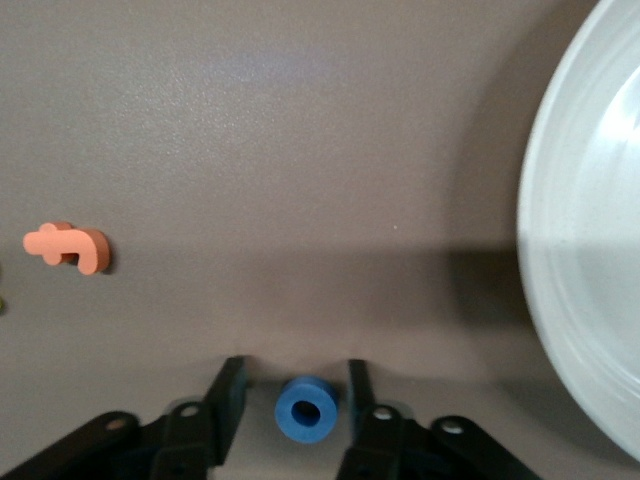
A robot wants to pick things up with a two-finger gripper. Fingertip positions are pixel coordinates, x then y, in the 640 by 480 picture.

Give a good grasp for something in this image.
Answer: [[66, 289], [80, 198]]

